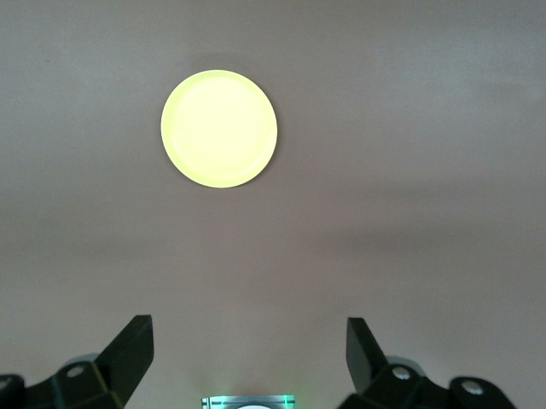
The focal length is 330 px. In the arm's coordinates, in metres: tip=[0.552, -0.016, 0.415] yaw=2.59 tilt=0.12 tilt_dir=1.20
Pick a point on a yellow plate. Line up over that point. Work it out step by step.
Yellow plate: pixel (218, 123)
Where the gripper would land: (260, 183)
Offset right in the image ≈ -0.066 m
Offset up in the image ≈ 0.102 m
Image right, in the arm's axes = (cos(yaw), sin(yaw)) = (cos(2.59), sin(2.59)) = (-0.852, 0.524)
Image up, in the arm's axes = (-sin(yaw), cos(yaw)) = (-0.524, -0.852)
Move = offset right × image right + offset up × image up = -0.066 × (-0.852, 0.524) + 0.102 × (-0.524, -0.852) = (0.003, -0.121) m
New position = tip + move = (0.552, -0.016) + (0.003, -0.121) = (0.555, -0.137) m
Distance to move = √(0.003² + (-0.121)²) = 0.121 m
Lined up before moving (within 0.02 m)? 0.121 ≥ 0.02, so no
